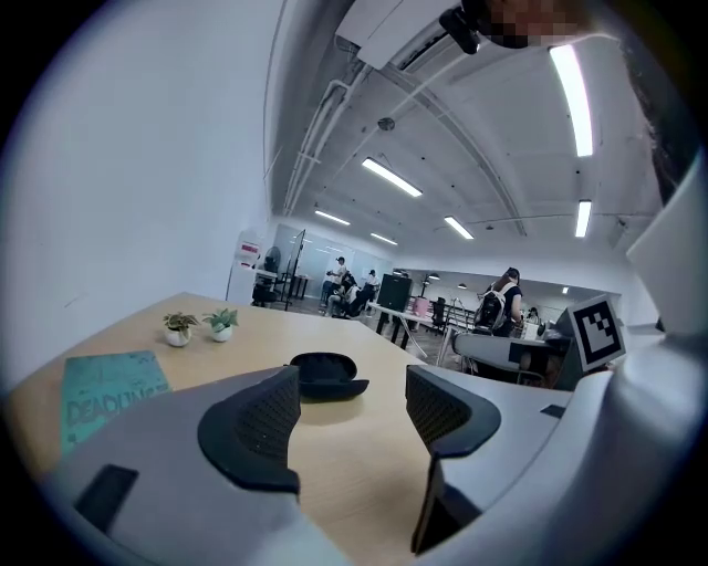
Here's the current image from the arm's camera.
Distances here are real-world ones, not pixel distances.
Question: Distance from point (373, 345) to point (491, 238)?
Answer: My estimate is 18.7 ft.

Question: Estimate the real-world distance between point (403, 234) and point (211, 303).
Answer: About 18.0 ft.

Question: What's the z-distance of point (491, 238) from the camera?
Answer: 13.8 ft, roughly.

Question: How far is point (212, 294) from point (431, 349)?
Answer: My estimate is 13.1 ft.

